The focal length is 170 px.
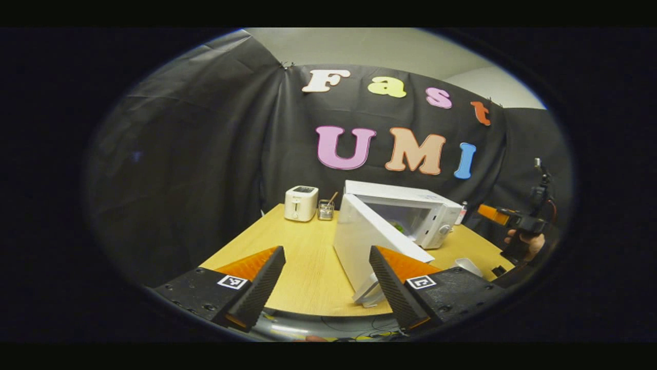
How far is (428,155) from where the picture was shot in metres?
0.80

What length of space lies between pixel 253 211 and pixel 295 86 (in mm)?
902

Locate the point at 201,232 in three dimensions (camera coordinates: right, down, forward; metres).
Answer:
(-0.600, 0.232, 0.576)

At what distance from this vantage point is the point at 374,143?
0.82m

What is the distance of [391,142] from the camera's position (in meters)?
0.81

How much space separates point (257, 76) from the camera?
2.078 feet

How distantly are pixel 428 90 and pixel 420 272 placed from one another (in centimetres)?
111.8

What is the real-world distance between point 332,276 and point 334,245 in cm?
16.0

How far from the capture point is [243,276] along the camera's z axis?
0.08 metres

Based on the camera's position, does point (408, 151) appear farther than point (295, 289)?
Yes

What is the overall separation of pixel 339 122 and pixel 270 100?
1.414ft

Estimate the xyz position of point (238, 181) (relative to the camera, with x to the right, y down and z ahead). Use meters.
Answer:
(-0.481, -0.046, 0.776)

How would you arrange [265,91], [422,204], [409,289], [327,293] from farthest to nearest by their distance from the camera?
1. [265,91]
2. [422,204]
3. [327,293]
4. [409,289]

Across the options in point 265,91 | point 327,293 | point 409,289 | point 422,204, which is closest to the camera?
point 409,289

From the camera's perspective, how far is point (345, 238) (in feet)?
1.46

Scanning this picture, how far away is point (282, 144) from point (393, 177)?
66.4 centimetres

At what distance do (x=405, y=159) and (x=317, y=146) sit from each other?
1.618ft

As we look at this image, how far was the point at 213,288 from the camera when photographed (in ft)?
0.17

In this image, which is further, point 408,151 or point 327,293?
point 408,151

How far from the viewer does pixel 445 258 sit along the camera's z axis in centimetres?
47.5

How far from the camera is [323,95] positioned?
773mm

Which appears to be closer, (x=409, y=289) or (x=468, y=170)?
(x=409, y=289)

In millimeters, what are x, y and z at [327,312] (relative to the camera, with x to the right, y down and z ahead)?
(-4, 310, 262)
